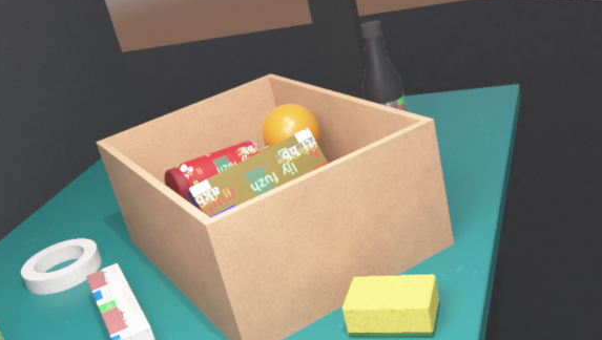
Tell which is farther away: the box located at (122,315) or the surface at (579,194).
A. the surface at (579,194)
B. the box located at (122,315)
A
the depth at the sponge located at (392,306)?
A. 1587 millimetres
B. 374 millimetres
C. 770 millimetres
D. 3272 millimetres
C
What's the distance from my viewpoint to the surface at (132,236)?
A. 1119 millimetres
B. 2206 millimetres
A
Quick check: how far is the surface at (132,236) from the box located at (122,315)?
A. 261 millimetres
B. 489 millimetres
A
I want to know how far the surface at (513,212) is from the camera.
A. 2414 millimetres
B. 1134 millimetres
C. 1655 millimetres
D. 777 millimetres
A
What's the depth to the surface at (444,241)?
A. 921 millimetres
B. 653 millimetres
A
